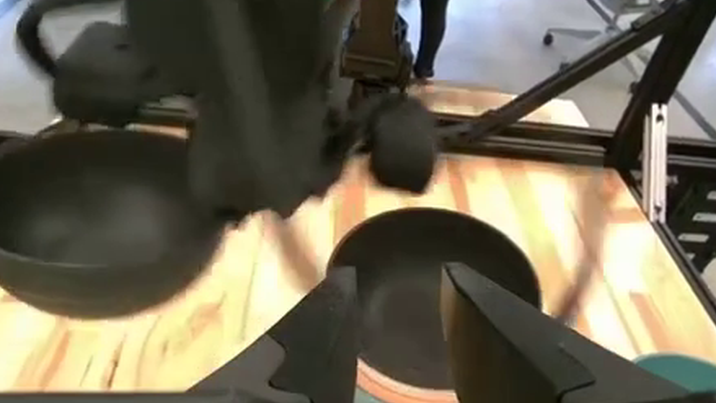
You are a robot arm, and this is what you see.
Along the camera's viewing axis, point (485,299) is 8.7 cm out.
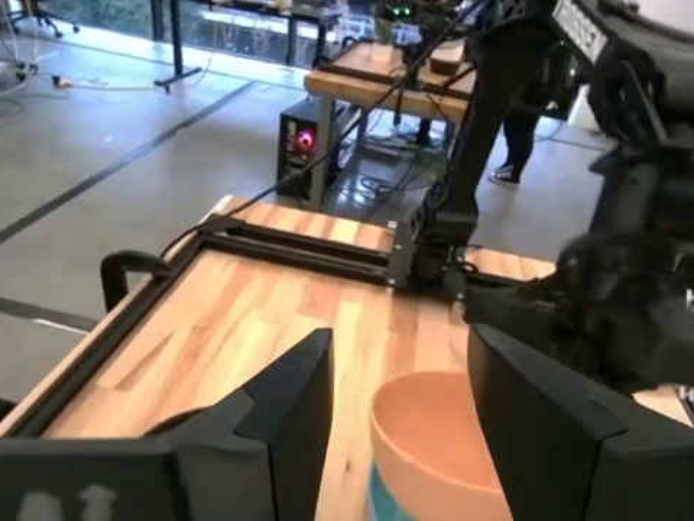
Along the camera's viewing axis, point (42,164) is 290.4 cm out.
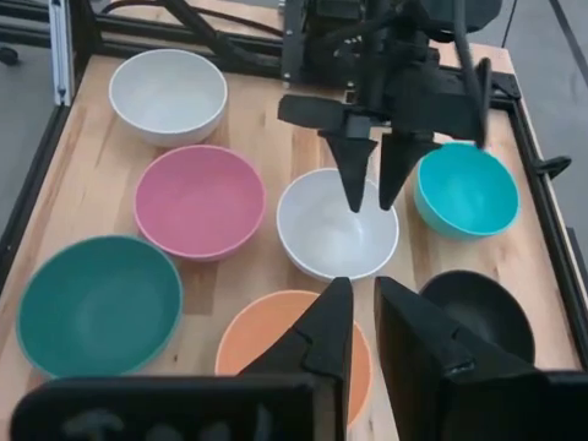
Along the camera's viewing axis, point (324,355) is 6.3 cm out.
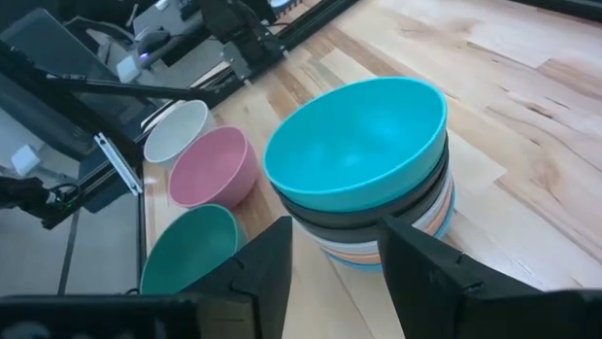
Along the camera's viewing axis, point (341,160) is 32.7 cm out.
